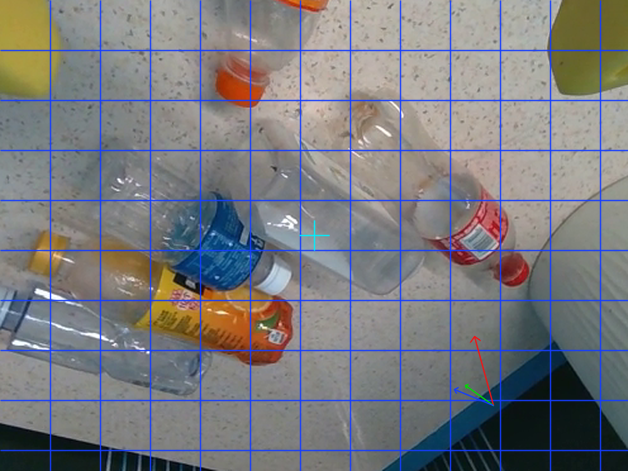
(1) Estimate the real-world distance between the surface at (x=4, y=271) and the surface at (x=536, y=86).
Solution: 17 inches
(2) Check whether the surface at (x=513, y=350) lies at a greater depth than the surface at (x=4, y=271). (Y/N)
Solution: Y
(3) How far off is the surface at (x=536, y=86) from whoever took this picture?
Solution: 15 inches
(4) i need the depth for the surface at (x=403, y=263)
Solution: 14 inches
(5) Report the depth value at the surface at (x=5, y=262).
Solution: 15 inches
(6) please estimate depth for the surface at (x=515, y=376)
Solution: 26 inches
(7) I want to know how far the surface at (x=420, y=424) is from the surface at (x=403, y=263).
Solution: 15 inches
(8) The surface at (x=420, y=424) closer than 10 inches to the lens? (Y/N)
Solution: N
